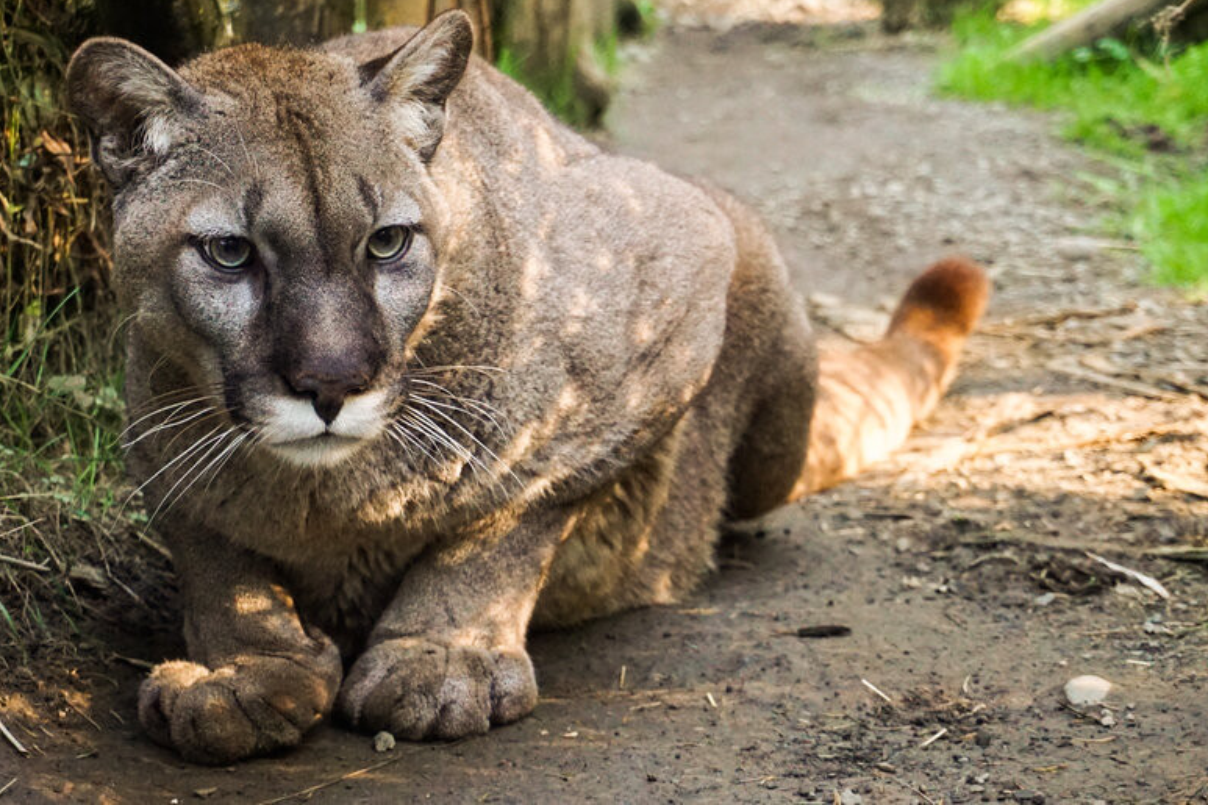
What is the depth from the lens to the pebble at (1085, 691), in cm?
343.9
